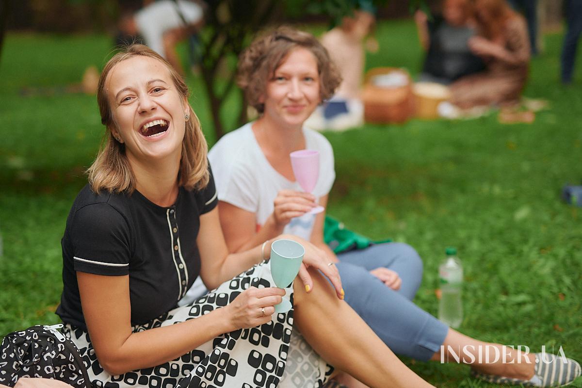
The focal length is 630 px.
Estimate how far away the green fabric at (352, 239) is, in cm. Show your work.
Endpoints: (325, 216), (390, 242)
Real span ≈ 35.1 cm
Span in the image = √((390 - 325)² + (242 - 216)²) = 70 px
Distance from the camera = focal length · real span / span in the image = 630 · 35.1 / 70 = 315.9 cm
